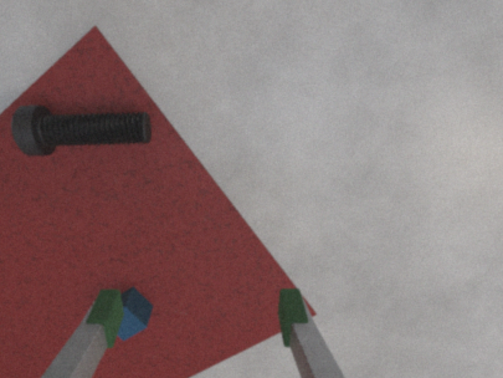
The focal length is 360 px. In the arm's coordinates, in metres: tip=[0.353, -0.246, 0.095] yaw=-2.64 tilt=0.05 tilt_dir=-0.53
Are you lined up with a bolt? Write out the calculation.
Bolt: pixel (75, 129)
Spot straight below the gripper: (210, 218)
Error right in the picture ~ -0.062 m
Error up in the picture ~ 0.057 m
Picture right, in the arm's axes = (cos(yaw), sin(yaw)) = (cos(-2.64), sin(-2.64)) = (-0.877, -0.481)
Picture up, in the arm's axes = (-sin(yaw), cos(yaw)) = (0.481, -0.877)
Move = error right * picture right + error up * picture up = -0.062 * (-0.877, -0.481) + 0.057 * (0.481, -0.877) = (0.082, -0.020) m
New position = tip + move = (0.353, -0.246) + (0.082, -0.020) = (0.435, -0.266) m
Length of the move = sqrt(0.082**2 + (-0.020)**2) = 0.084 m
Lined up (within 0.02 m)? 0.084 >= 0.02, so no
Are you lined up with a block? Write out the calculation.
Block: pixel (134, 313)
Spot straight below the gripper: (210, 218)
Error right in the picture ~ -0.047 m
Error up in the picture ~ -0.057 m
Picture right, in the arm's axes = (cos(yaw), sin(yaw)) = (cos(-2.64), sin(-2.64)) = (-0.877, -0.481)
Picture up, in the arm's axes = (-sin(yaw), cos(yaw)) = (0.481, -0.877)
Move = error right * picture right + error up * picture up = -0.047 * (-0.877, -0.481) + (-0.057) * (0.481, -0.877) = (0.014, 0.073) m
New position = tip + move = (0.353, -0.246) + (0.014, 0.073) = (0.367, -0.173) m
Length of the move = sqrt(0.014**2 + 0.073**2) = 0.074 m
Lined up (within 0.02 m)? 0.074 >= 0.02, so no
